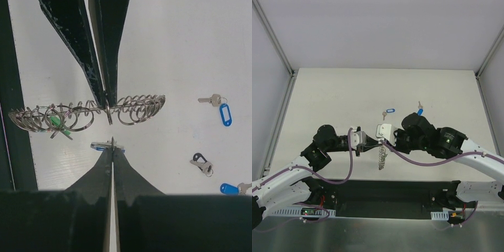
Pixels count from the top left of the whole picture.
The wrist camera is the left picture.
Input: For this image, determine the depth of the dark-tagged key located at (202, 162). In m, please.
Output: About 0.439 metres
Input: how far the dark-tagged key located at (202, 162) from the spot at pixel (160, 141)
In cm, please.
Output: About 10.2 centimetres
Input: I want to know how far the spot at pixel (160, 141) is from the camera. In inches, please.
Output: About 16.1 inches
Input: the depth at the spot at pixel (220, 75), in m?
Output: About 0.447 metres
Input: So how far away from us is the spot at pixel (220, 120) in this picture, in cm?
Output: About 45.2 centimetres
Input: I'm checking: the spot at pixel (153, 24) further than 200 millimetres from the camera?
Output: Yes
